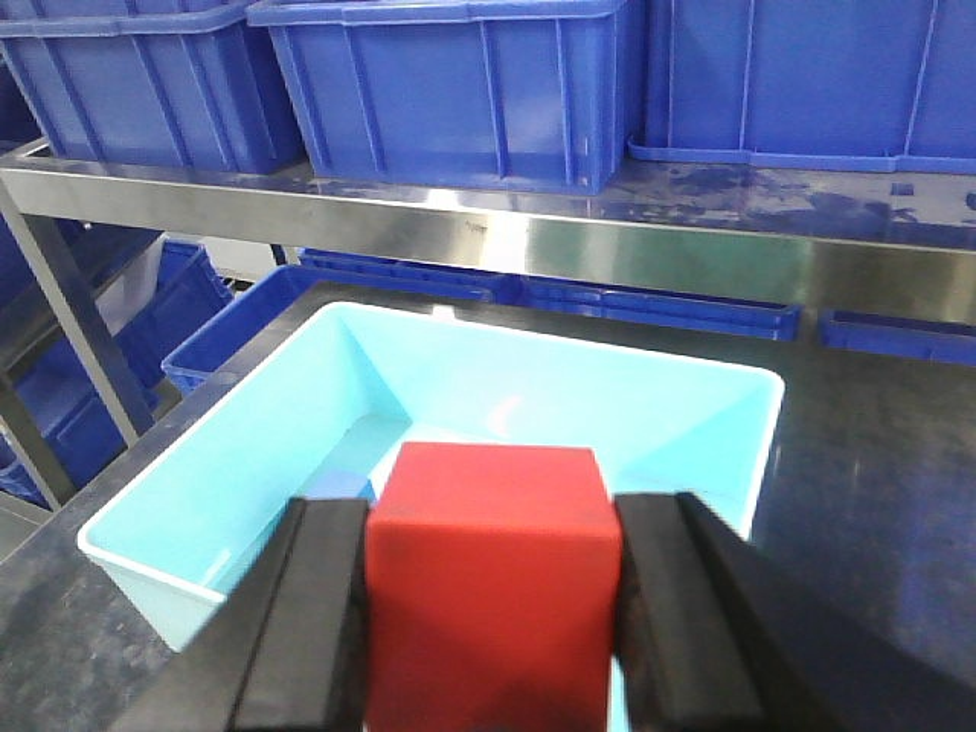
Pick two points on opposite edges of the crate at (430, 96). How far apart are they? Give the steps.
True size ≈ 33.0 cm
Edge pixels: (292, 96), (639, 96)
Apparent size = 639 - 292 = 347 px
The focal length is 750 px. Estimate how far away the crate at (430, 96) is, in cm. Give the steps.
Distance = focal length · true size / apparent size = 750 · 33.0 / 347 = 71.3 cm
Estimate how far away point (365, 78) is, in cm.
69.3
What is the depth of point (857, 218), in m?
0.556
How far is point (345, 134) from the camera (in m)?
0.735
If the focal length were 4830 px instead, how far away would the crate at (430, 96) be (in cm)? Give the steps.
Distance = focal length · true size / apparent size = 4830 · 33.0 / 347 = 459.3 cm
